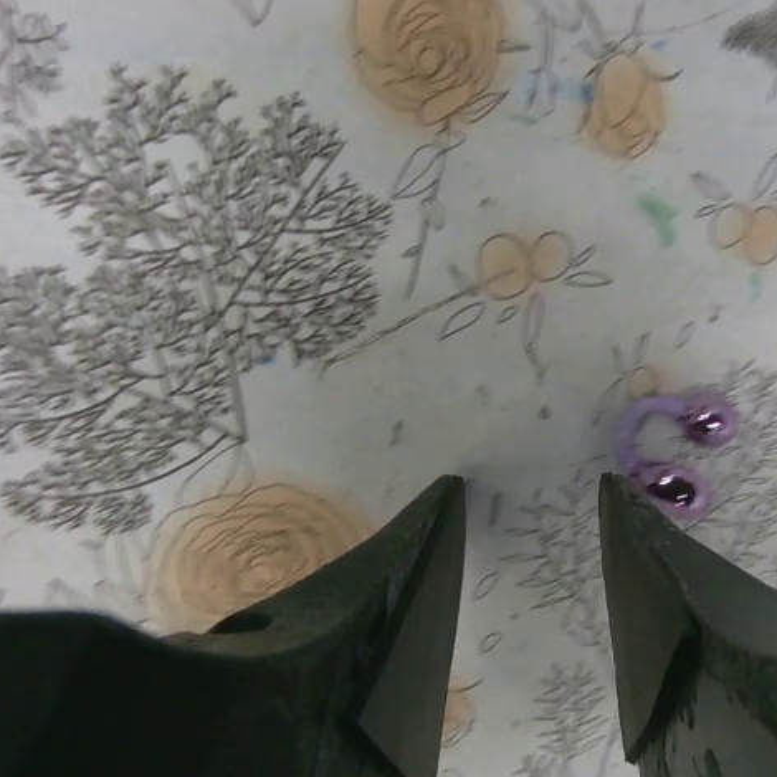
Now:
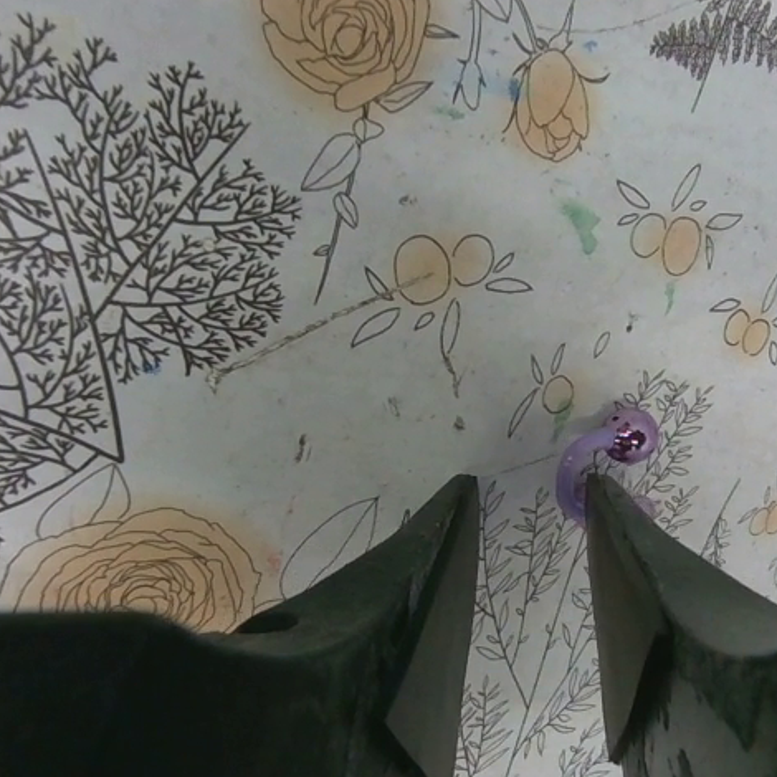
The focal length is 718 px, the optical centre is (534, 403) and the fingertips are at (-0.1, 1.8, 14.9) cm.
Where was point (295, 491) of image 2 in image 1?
[392, 473]
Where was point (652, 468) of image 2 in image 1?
[745, 460]
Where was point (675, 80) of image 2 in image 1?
[750, 71]
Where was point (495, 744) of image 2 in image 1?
[591, 730]
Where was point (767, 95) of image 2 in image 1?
out of view
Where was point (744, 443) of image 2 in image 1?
out of view
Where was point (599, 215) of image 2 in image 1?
[676, 208]
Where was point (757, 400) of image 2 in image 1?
out of view
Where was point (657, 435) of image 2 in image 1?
[743, 424]
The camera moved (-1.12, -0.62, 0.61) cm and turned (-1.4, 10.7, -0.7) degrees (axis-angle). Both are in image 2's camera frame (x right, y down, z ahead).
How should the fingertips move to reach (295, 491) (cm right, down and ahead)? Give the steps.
Same point in image 1: (392, 473)
Lens distortion: small
Corrected for the turn = (392, 473) rotated by (1.4, -10.7, 0.7) degrees = (245, 456)
Disparity in x = 245 − 295 = -50 px
Pixels from centre = 245 − 534 = -289 px
Depth = (focal length × move right − pixels from centre × move ahead) ÷ disparity = (718 × (-1.12) − (-289) × 0.61) ÷ (-50) = (-804.16 − (-176.29)) ÷ (-50) = -627.87 ÷ (-50) = 12.6 cm
Right of the camera = (x − centre x) × depth ÷ focal length = (295 − 534) × 12.6 ÷ 718 = -4.2 cm
Down from the camera = (y − centre y) × depth ÷ focal length = (491 − 403) × 12.6 ÷ 718 = 1.5 cm
From the fingertips = (right, down, depth) − fingertips = (-4.2, 1.5, 12.6) − (-0.1, 1.8, 14.9) = (-4.1, -0.3, -2.3) cm
Between the fingers? no
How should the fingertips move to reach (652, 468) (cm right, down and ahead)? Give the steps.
Same point in image 1: (745, 460)
Lens distortion: small
Corrected for the turn = (745, 460) rotated by (1.4, -10.7, 0.7) degrees = (605, 442)
Disparity in x = 605 − 652 = -47 px
Pixels from centre = 605 − 534 = 71 px
Depth = (focal length × move right − pixels from centre × move ahead) ÷ disparity = (718 × (-1.12) − 71 × 0.61) ÷ (-47) = (-804.16 − 43.31) ÷ (-47) = -847.47 ÷ (-47) = 18.0 cm
Right of the camera = (x − centre x) × depth ÷ focal length = (652 − 534) × 18.0 ÷ 718 = 3.0 cm
Down from the camera = (y − centre y) × depth ÷ focal length = (468 − 403) × 18.0 ÷ 718 = 1.6 cm
From the fingertips = (right, down, depth) − fingertips = (3.0, 1.6, 18.0) − (-0.1, 1.8, 14.9) = (3.1, -0.2, 3.1) cm
Between the fingers? no
